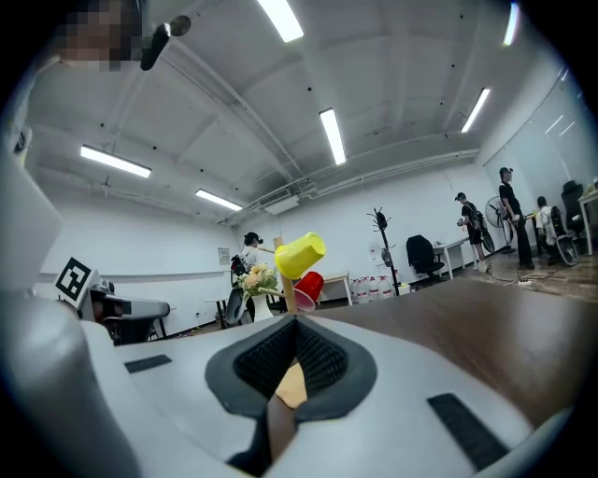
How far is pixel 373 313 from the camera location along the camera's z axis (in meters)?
0.543

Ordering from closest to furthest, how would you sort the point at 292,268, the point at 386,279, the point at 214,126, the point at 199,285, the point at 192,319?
the point at 292,268 → the point at 214,126 → the point at 386,279 → the point at 192,319 → the point at 199,285

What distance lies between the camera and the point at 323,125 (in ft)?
5.073

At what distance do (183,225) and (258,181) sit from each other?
2248 mm

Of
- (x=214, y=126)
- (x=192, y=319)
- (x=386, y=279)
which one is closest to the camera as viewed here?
(x=214, y=126)

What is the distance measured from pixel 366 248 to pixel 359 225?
586 mm

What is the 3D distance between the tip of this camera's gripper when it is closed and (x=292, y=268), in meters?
0.145

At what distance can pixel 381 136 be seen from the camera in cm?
266.3

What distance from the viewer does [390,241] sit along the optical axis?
9.420 ft

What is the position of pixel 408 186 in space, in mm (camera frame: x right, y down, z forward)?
(2684, -1432, 2785)

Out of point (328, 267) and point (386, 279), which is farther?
point (328, 267)

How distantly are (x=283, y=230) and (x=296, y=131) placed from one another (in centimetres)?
254.5

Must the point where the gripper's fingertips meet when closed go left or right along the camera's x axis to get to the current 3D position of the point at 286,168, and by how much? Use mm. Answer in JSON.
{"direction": "left", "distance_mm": 283}

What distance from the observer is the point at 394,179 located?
294.1 cm

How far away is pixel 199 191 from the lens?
2.213 m

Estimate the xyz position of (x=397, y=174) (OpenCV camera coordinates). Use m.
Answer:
(2.497, -1.789, 2.919)

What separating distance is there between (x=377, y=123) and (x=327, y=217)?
8.300 ft

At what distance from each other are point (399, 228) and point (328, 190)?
188.1 centimetres

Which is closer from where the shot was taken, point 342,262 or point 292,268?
point 292,268

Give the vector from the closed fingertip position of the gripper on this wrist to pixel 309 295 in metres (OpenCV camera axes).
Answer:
(0.031, 0.054, 0.182)

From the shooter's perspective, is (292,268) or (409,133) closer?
(292,268)

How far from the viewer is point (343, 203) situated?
135.35 inches

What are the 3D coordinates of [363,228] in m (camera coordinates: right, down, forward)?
(1.548, -0.394, 3.160)

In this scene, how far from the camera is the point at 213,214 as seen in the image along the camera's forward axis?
359.6 cm

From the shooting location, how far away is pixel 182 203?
2.758 metres

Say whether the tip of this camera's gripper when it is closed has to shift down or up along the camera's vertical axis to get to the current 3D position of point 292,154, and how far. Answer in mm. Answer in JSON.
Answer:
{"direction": "up", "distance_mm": 2070}

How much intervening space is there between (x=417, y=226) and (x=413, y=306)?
3187mm
